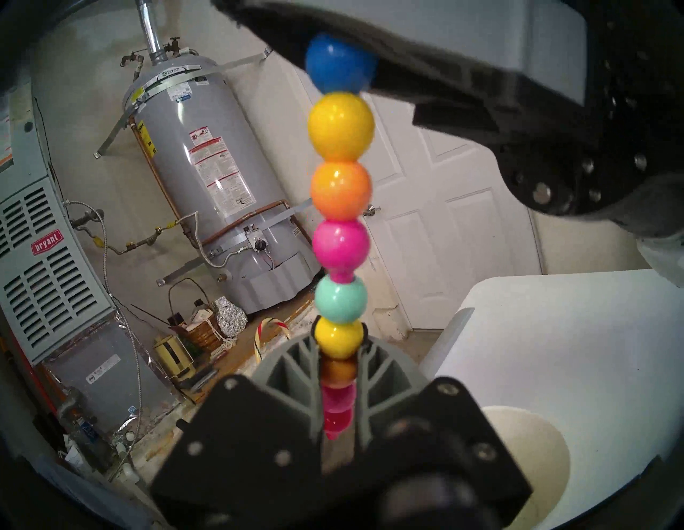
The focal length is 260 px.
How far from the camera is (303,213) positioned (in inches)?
66.95

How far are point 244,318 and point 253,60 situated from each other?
1.44 m

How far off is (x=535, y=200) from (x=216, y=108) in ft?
5.15

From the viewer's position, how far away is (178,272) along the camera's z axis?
4.705 feet

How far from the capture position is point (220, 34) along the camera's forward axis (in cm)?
135.1

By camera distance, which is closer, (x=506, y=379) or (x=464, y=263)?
(x=506, y=379)

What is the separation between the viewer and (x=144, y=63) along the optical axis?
4.251 ft

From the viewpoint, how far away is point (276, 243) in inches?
53.68

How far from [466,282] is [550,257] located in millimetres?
415

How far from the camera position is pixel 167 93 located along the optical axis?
1108mm

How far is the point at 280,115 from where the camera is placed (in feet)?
4.66

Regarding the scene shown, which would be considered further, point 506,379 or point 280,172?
point 280,172

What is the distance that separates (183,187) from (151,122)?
0.38 meters

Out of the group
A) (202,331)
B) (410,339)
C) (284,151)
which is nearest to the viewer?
(202,331)

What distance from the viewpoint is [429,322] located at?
5.208ft

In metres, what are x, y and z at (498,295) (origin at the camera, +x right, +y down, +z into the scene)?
(0.290, 0.058, 0.453)

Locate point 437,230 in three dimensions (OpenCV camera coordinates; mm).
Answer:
(487, -168, 1282)

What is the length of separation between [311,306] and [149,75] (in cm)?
147.0

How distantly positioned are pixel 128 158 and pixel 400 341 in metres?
2.11

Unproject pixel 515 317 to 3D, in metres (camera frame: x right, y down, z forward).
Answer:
(0.278, 0.085, 0.386)

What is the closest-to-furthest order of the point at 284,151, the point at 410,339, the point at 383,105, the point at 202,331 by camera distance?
1. the point at 383,105
2. the point at 202,331
3. the point at 284,151
4. the point at 410,339

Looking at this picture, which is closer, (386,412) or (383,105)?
(386,412)

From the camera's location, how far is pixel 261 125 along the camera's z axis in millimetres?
1526
